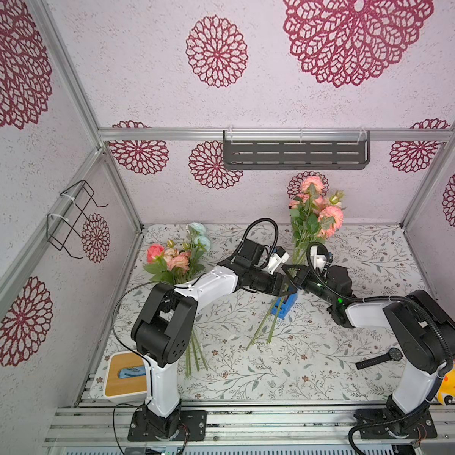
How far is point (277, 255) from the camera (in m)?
0.844
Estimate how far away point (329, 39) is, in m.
0.760
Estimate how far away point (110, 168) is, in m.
1.022
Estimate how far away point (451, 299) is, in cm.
99.1
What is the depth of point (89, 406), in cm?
81.0
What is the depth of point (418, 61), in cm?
80.3
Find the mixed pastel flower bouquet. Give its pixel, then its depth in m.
(180, 261), 1.009 m
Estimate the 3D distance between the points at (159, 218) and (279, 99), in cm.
70.8
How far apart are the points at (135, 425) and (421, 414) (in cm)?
71.5
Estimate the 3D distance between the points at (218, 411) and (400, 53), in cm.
112.1
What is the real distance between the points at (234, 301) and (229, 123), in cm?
60.2
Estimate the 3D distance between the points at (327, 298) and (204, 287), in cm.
37.9
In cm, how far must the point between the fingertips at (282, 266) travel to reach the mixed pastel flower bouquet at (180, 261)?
37.2
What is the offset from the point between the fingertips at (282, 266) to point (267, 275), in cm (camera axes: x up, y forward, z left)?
-2.2, -8.7, 5.1
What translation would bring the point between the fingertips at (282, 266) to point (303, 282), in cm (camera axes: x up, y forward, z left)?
-4.4, -8.0, -5.5
